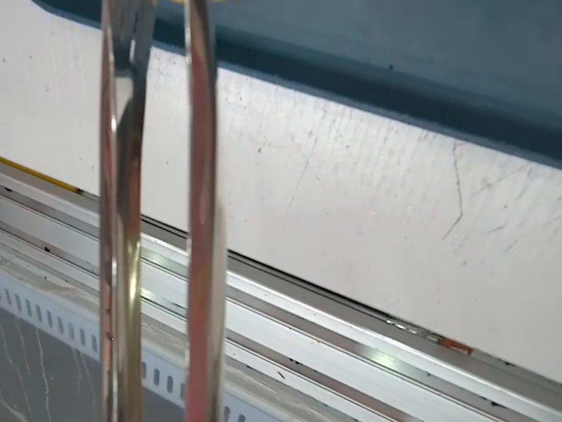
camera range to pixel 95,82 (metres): 0.243
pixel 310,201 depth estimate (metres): 0.233
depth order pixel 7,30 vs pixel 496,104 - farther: pixel 7,30
